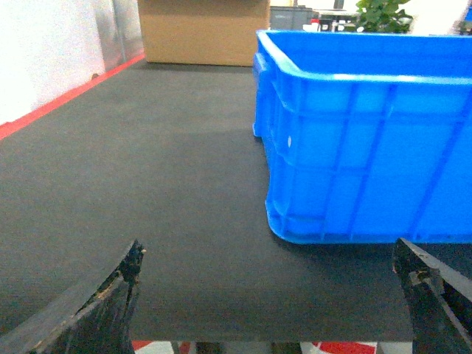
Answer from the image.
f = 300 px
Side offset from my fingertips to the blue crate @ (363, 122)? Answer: 87 millimeters right
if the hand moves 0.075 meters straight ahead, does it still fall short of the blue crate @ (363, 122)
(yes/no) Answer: yes
